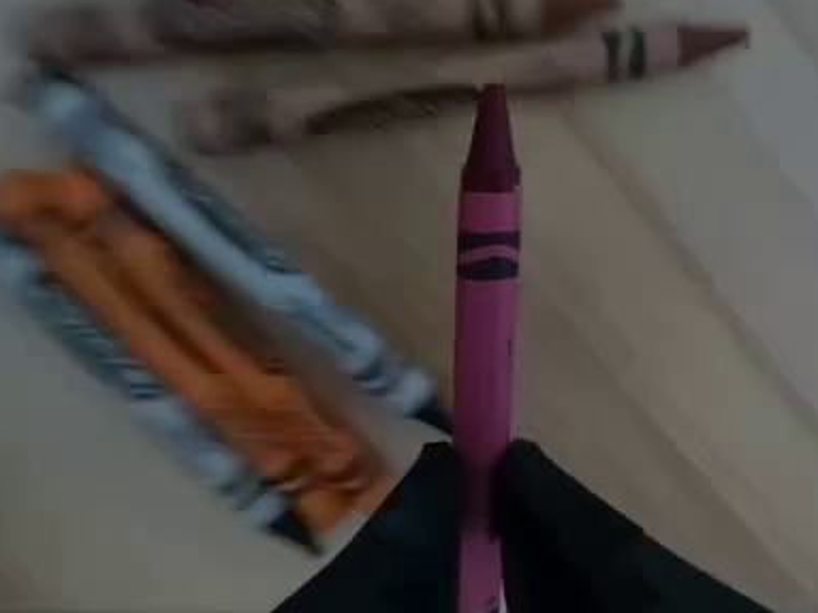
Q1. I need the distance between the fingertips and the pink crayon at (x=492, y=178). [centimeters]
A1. 4.5 cm

